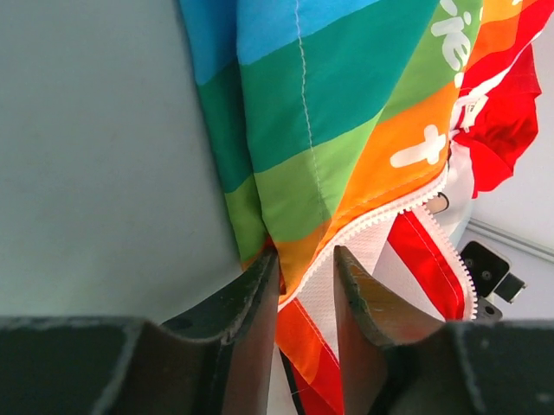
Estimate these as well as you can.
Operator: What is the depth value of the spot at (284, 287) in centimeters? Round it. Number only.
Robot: 13
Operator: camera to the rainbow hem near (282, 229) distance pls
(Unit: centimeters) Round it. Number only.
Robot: 12
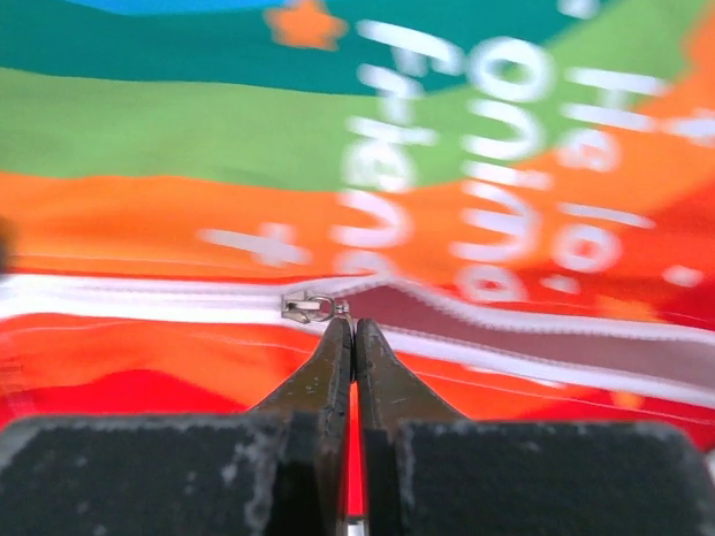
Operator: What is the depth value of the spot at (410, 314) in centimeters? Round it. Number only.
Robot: 19
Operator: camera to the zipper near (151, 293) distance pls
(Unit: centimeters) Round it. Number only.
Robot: 18
